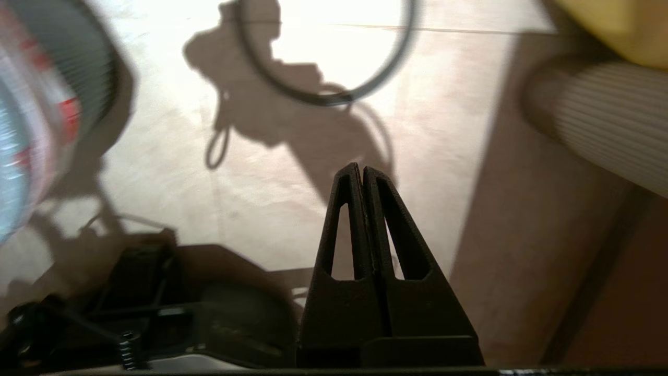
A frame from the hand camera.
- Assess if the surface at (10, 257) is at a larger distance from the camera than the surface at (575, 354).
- nope
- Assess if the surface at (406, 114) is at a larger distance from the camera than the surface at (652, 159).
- yep
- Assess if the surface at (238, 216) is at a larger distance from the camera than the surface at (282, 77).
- yep
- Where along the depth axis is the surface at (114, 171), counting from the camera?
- 0.515 metres
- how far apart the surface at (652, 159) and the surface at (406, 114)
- 0.319 metres
